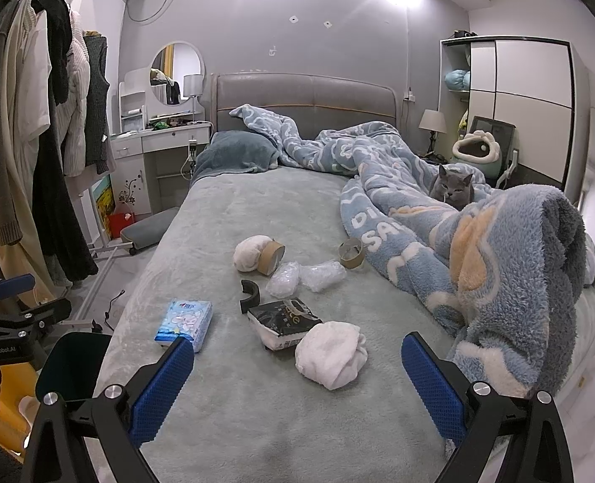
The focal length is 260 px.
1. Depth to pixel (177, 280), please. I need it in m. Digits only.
0.374
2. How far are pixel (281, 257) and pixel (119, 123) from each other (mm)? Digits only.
1927
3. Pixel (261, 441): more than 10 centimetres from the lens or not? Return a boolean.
true
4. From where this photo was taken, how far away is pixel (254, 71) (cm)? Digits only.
166.7
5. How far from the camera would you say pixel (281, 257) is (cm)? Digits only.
41.2
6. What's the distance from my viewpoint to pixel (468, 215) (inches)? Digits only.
9.1
